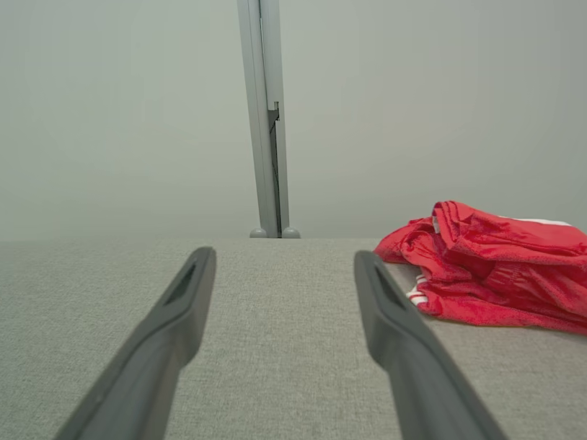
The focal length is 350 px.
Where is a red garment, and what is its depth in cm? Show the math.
Position in the image: (519, 273)
Edges: (516, 325), (537, 221)
Apparent span = sqrt((537 - 516)^2 + (325 - 221)^2) = 106 px
Physical span: about 9.0 cm
Depth = focal length * physical span / apparent span = 350 * 9.0 / 106 = 29.7 cm
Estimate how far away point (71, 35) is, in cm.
64.8
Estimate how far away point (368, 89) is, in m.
0.63
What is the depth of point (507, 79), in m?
0.60
